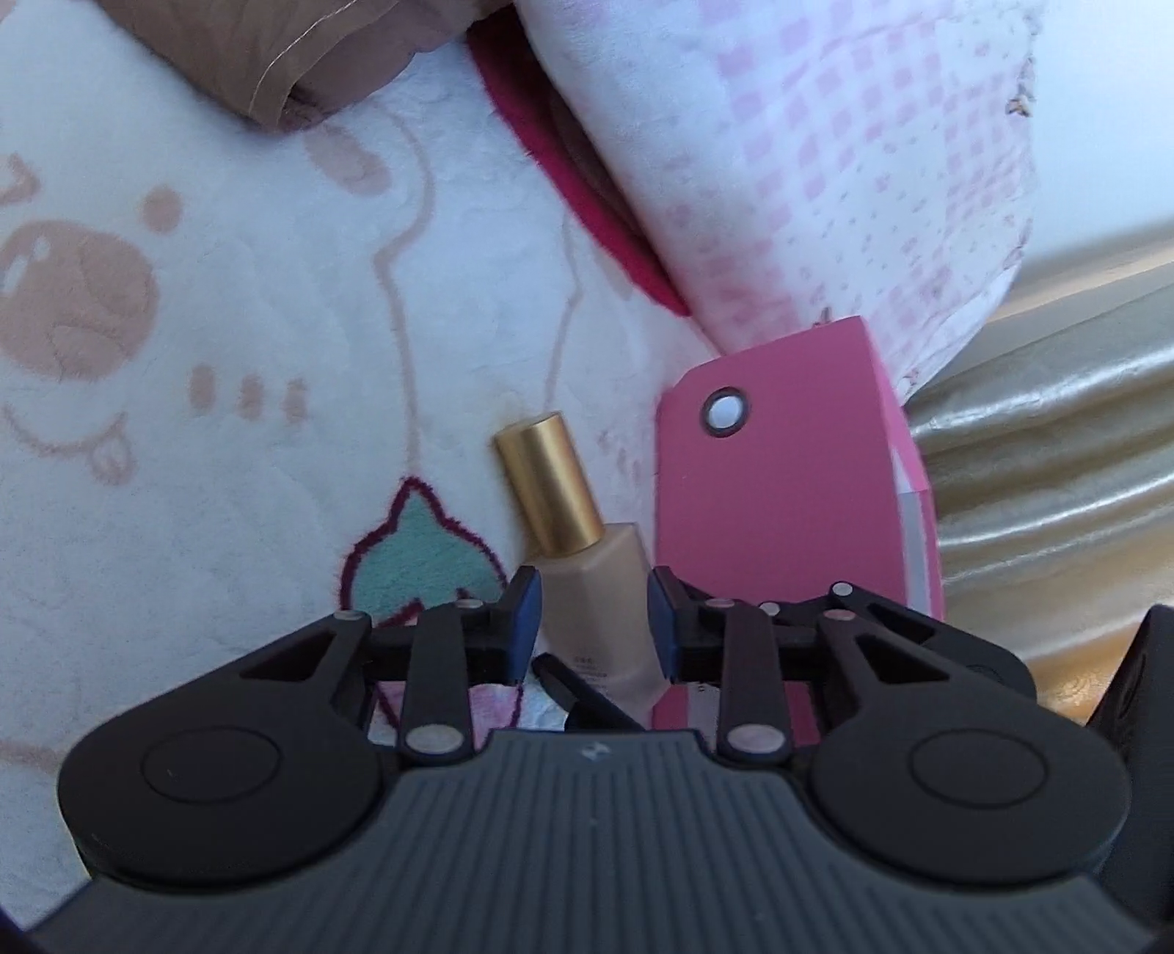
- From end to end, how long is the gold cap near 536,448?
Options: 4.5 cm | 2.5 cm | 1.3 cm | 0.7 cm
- 4.5 cm
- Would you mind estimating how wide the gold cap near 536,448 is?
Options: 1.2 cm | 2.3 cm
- 2.3 cm
